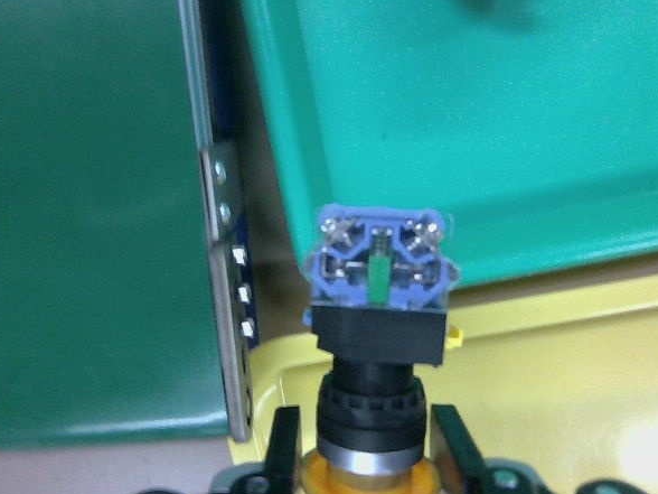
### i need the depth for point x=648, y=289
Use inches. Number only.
8.8

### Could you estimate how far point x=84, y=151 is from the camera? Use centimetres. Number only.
17.3

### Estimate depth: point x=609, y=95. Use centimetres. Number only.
23.4

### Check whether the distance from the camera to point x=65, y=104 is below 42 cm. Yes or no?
Yes.

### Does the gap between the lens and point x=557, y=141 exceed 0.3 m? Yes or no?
No.

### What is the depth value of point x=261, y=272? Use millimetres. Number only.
252

